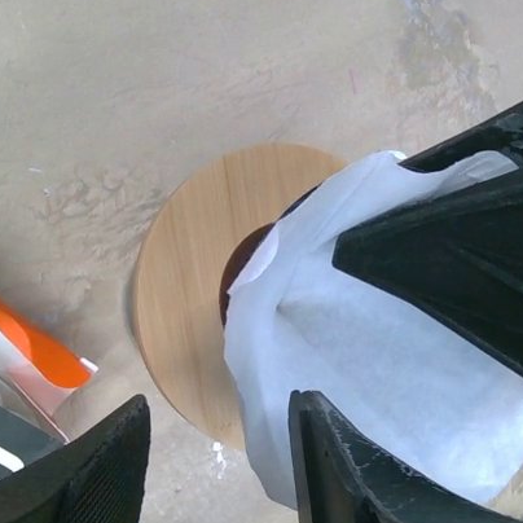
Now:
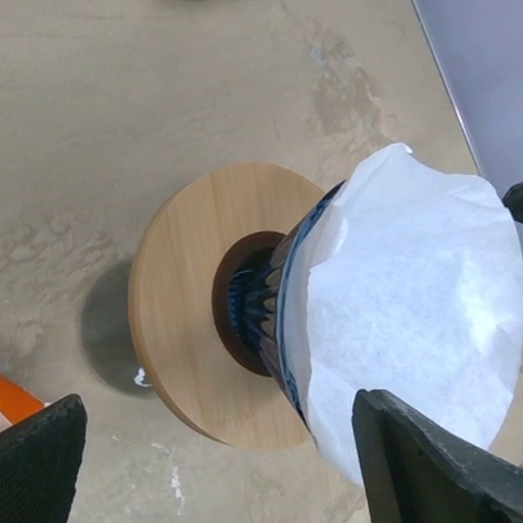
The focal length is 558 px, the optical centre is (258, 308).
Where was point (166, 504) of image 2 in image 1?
[206, 466]
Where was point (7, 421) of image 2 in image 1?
[41, 375]
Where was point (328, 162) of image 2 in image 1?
[410, 119]
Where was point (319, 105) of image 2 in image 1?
[405, 55]
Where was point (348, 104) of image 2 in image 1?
[441, 53]
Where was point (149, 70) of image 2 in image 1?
[214, 19]
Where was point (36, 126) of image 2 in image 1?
[94, 80]
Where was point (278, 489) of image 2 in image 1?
hidden
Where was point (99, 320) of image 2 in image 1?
hidden
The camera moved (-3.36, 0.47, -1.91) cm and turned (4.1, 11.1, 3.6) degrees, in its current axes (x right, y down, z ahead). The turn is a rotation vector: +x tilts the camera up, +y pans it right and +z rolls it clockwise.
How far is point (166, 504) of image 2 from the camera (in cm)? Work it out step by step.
Same point in image 1: (206, 466)
Lens distortion: small
With the camera's turn undone = (206, 466) rotated by (-4.1, -11.1, -3.6) degrees = (103, 524)
Disparity in x = 103 − 166 = -63 px
Pixels from centre = 103 − 258 = -155 px
Depth = (focal length × move right − pixels from centre × move ahead) / disparity = (558 × (-3.36) − (-155) × (-1.91)) / (-63) = (-1874.88 − 296.05) / (-63) = -2170.93 / (-63) = 34.5 cm
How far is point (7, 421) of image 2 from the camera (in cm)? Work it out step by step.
Same point in image 1: (41, 375)
Lens distortion: small
With the camera's turn undone = (41, 375) rotated by (-4.1, -11.1, -3.6) degrees = (-93, 444)
Disparity in x = -93 − 7 = -100 px
Pixels from centre = -93 − 258 = -351 px
Depth = (focal length × move right − pixels from centre × move ahead) / disparity = (558 × (-3.36) − (-351) × (-1.91)) / (-100) = (-1874.88 − 670.41) / (-100) = -2545.29 / (-100) = 25.5 cm
